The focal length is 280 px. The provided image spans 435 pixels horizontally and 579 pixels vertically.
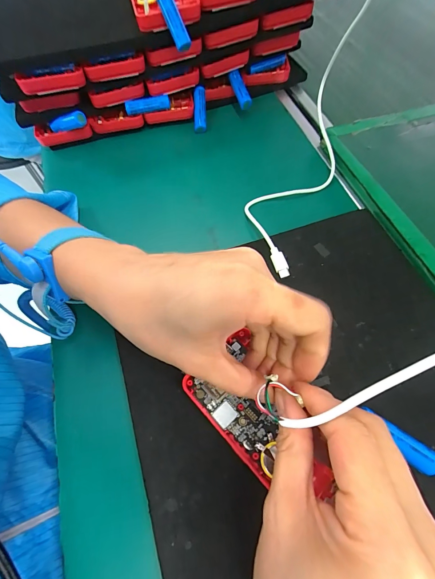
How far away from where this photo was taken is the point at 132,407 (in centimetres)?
19.9

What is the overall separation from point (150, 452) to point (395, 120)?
399 mm

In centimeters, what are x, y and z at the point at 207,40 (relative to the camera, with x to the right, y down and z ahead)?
(-1.1, -26.2, 29.9)

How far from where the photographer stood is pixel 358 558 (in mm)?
88

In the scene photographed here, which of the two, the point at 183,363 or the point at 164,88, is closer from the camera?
the point at 183,363

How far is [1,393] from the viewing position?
0.19 metres

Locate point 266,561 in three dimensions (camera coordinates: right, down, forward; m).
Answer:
(0.019, 0.107, 0.112)

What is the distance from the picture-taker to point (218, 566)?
15.7 cm

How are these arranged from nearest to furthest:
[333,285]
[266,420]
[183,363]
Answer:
[183,363]
[266,420]
[333,285]

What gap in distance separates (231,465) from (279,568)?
0.07 metres

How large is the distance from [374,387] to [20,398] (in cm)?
22.5

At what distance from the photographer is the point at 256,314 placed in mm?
118

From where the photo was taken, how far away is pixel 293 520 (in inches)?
4.46

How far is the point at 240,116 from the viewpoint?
371 millimetres

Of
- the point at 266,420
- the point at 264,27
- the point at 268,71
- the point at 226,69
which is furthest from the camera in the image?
the point at 268,71

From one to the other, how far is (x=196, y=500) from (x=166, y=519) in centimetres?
2.0

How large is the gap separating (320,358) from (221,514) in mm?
113

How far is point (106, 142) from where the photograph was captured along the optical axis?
13.94 inches

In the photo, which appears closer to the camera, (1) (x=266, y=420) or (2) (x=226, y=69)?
(1) (x=266, y=420)

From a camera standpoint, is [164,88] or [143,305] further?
[164,88]

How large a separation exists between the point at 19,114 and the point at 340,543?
0.43 metres

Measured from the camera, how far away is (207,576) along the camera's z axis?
0.16m

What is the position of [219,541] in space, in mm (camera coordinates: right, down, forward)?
(1, 144, 162)
